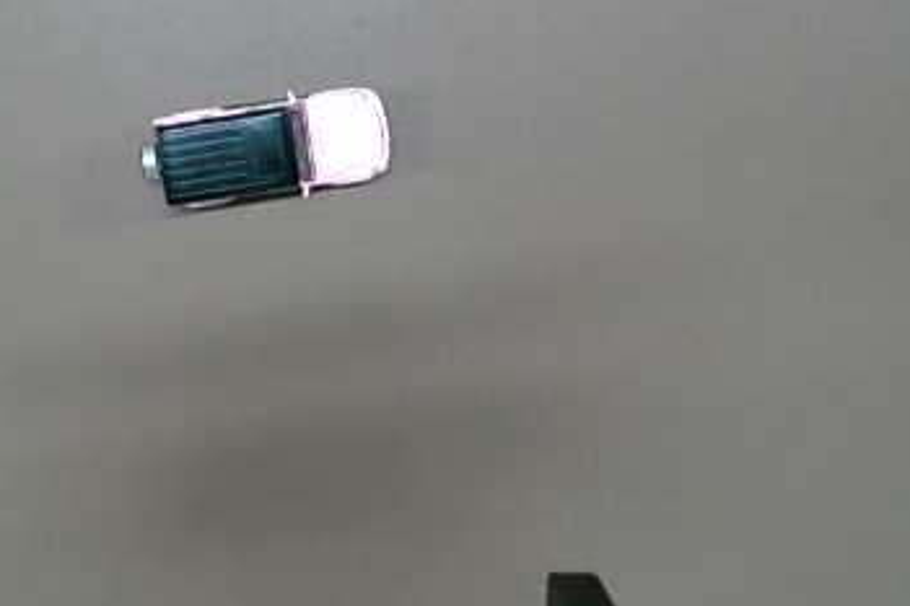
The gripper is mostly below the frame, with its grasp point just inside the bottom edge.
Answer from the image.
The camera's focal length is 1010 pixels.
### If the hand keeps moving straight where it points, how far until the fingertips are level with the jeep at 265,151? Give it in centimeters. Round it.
38 centimeters.

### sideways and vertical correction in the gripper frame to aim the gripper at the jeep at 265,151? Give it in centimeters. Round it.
Left by 2 centimeters, then up by 6 centimeters.

